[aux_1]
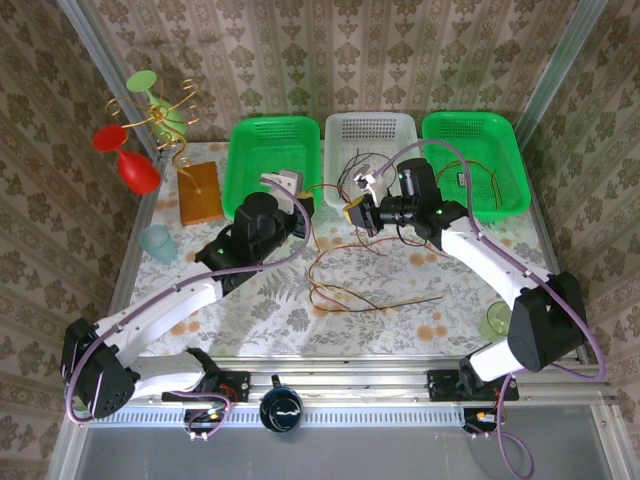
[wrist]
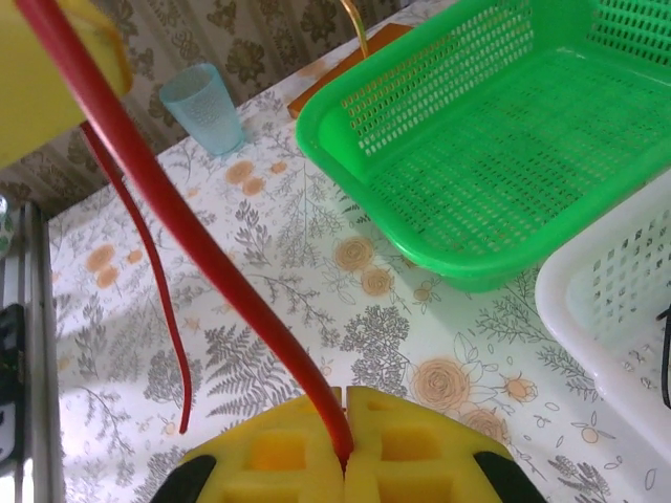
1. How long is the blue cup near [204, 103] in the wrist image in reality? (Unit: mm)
111 mm
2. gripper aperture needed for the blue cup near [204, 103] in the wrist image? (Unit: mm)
70 mm
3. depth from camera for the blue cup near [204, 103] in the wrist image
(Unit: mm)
483 mm
